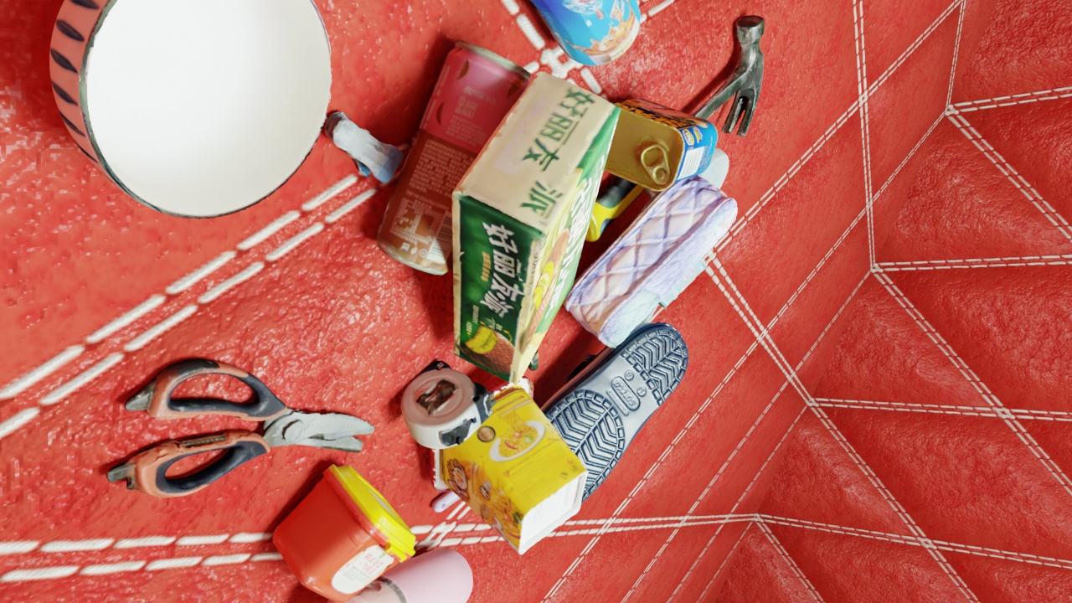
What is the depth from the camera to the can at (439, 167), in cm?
51.7
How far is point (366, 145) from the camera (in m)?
0.461
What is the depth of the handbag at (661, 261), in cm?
78.5
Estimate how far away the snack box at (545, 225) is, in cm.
55.8
